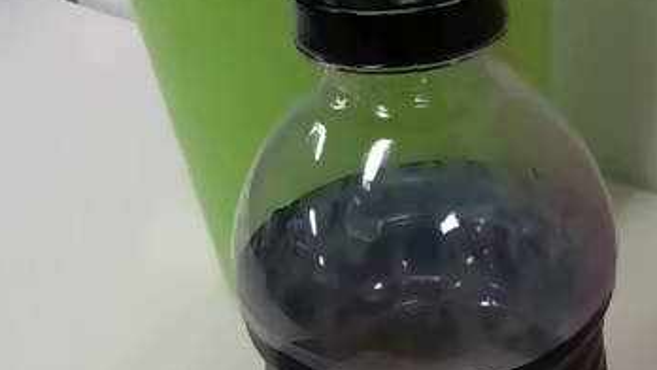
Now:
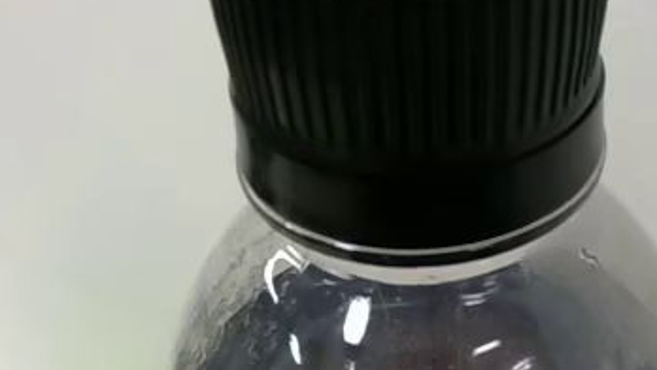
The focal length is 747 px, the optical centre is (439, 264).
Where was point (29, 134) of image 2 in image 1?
out of view
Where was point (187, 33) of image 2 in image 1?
out of view
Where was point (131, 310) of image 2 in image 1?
out of view
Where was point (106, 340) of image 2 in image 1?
out of view
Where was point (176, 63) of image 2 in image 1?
out of view
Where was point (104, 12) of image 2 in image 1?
out of view
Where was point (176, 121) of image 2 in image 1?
out of view
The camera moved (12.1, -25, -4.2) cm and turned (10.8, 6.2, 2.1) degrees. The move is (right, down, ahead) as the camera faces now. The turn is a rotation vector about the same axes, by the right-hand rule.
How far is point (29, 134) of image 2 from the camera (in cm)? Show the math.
Match in image 1: out of view, so can't triangulate
Depth ≈ 33.1 cm
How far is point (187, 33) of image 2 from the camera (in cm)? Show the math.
Match in image 1: out of view, so can't triangulate
Depth ≈ 24.8 cm
